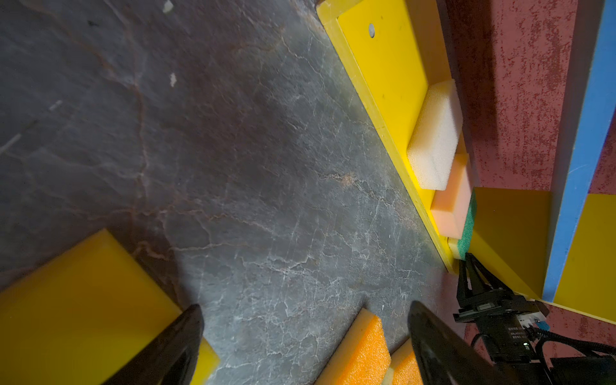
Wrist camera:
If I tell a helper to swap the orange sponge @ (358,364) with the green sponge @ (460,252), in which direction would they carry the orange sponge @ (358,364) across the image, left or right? right
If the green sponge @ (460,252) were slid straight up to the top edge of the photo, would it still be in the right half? yes
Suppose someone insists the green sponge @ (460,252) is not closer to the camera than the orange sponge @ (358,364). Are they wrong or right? right
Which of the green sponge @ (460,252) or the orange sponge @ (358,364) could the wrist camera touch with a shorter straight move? the orange sponge
